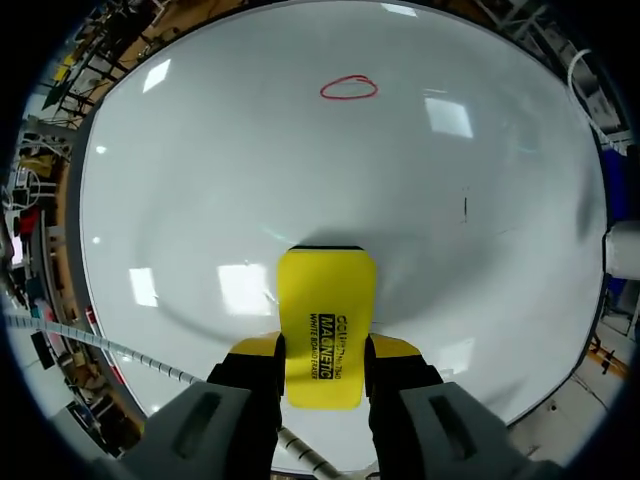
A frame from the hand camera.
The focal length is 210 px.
In terms of distance to the camera, which is greater: the tiny dark tick located at (x=465, y=205) or the eraser located at (x=325, y=301)? Reply in plain English. Answer: Of the tiny dark tick located at (x=465, y=205) and the eraser located at (x=325, y=301), the one sitting further away is the tiny dark tick.
Tell me the distance between the tiny dark tick located at (x=465, y=205) and the eraser located at (x=325, y=301). (Unit: mm) Reply in plain English. Answer: Straight-line distance, the tiny dark tick located at (x=465, y=205) to the eraser located at (x=325, y=301): 112 mm.
what is distance of point (x=298, y=231) to the camera
(Unit: mm) Reply in plain English. Answer: The distance between the lens and point (x=298, y=231) is 127 mm.
What's the distance to point (x=201, y=216) from the camera position in mm? Reply in plain English. Answer: The distance between the lens and point (x=201, y=216) is 130 mm.
What's the range from the camera to point (x=290, y=372) in mm? Reply in plain English. Answer: Relative to the camera, point (x=290, y=372) sits at a depth of 97 mm.
Depth of point (x=213, y=211) from the viewer in mm? Reply in plain English. Answer: The camera is separated from point (x=213, y=211) by 129 mm.
Work out how far point (x=465, y=351) is from point (x=429, y=262). (Unit: mm) Reply in plain English. Answer: Straight-line distance, point (x=465, y=351) to point (x=429, y=262): 92 mm.
depth of point (x=429, y=262)
(Unit: mm) Reply in plain English. Answer: The estimated depth of point (x=429, y=262) from the camera is 125 mm.
